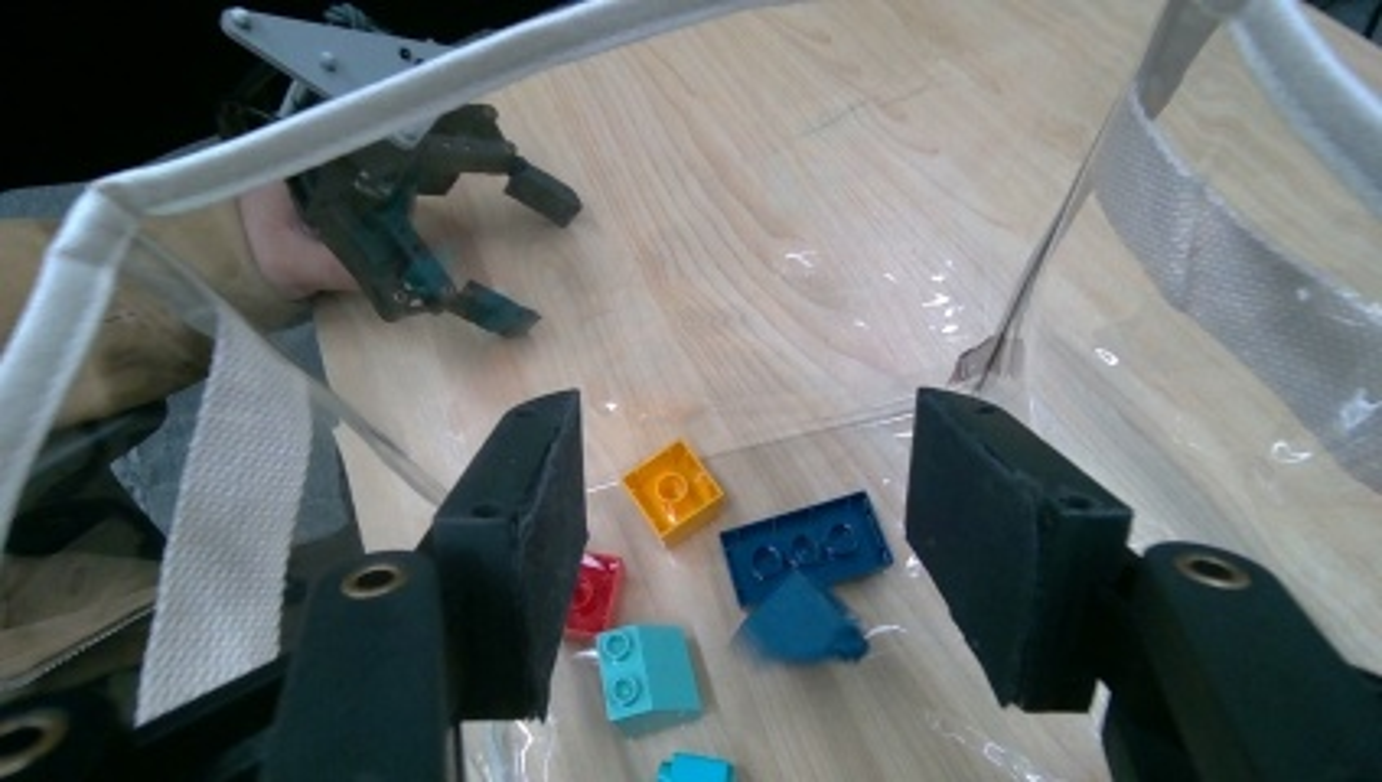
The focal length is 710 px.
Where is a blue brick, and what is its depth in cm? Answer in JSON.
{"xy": [823, 542], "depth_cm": 28.5}
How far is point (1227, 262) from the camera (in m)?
0.152
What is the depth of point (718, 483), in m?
0.314
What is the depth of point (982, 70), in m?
0.420
